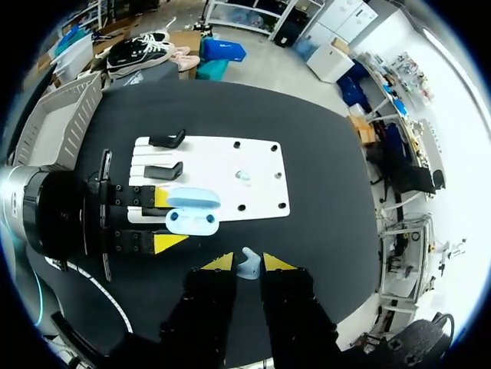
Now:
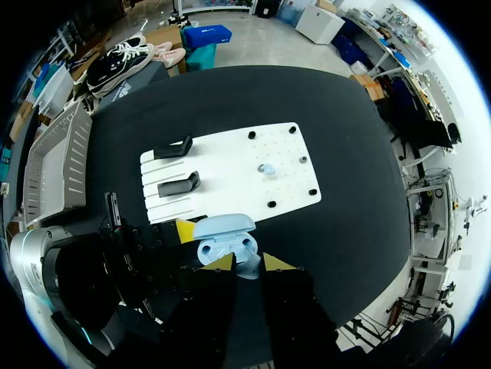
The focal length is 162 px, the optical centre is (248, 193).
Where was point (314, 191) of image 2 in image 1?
[284, 205]
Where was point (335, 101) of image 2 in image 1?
[321, 132]
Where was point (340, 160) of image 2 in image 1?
[314, 183]
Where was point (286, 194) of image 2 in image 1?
[257, 201]
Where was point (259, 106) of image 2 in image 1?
[250, 122]
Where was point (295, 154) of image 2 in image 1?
[272, 170]
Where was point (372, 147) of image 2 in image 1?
[349, 178]
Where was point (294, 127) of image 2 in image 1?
[275, 146]
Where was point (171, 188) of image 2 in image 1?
[156, 172]
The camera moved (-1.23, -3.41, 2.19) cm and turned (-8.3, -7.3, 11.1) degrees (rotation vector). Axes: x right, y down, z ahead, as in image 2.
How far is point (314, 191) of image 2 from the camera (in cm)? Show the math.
Match in image 1: (284, 205)
Lens distortion: small
Corrected for the turn = (284, 205) rotated by (8.3, 7.3, -11.1) degrees = (306, 172)
Shift in y = 172 − 191 = -19 px
Pixels from centre = 172 − 193 = -21 px
Depth = (focal length × move down − pixels from centre × move ahead) ÷ shift = (162 × (-3.41) − (-21) × 2.19) ÷ (-19) = (-552.42 − (-45.99)) ÷ (-19) = -506.43 ÷ (-19) = 26.7 cm
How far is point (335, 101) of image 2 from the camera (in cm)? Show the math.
Match in image 1: (321, 132)
Lens distortion: too large to triangulate
Depth by eye ≈ 33.1 cm
